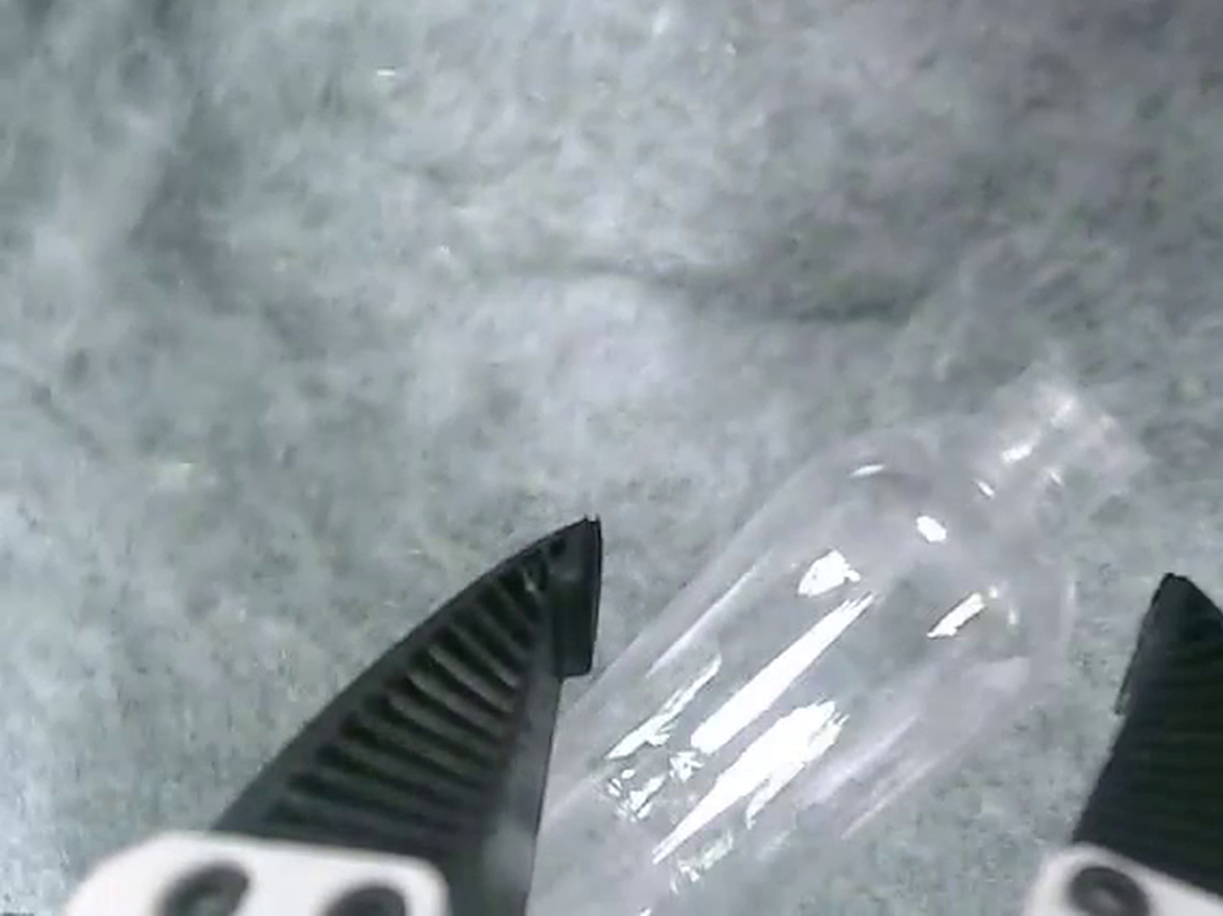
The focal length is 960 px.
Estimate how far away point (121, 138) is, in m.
0.160
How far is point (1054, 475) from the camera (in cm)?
14.4
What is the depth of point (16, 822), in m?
0.209
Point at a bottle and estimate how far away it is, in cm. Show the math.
Location: (885, 616)
Edges: (717, 560), (929, 773)
Apparent size = √((929 - 717)² + (773 - 560)²) = 301 px
True size ≈ 4.9 cm
Depth = focal length × true size / apparent size = 960 × 4.9 / 301 = 15.6 cm
